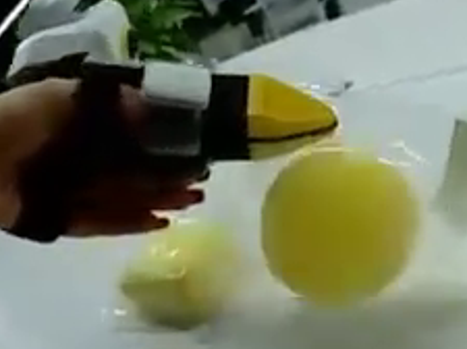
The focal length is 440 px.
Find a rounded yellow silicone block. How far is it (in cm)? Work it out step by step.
Pixel: (339, 208)
Edge pixels: (262, 226), (418, 226)
Span in the image = 418 - 262 = 156 px
Real span ≈ 7.9 cm
Depth = focal length × real span / span in the image = 440 × 7.9 / 156 = 22.3 cm
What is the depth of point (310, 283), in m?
0.222
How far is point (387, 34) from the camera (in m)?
0.733
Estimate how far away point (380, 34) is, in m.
0.747
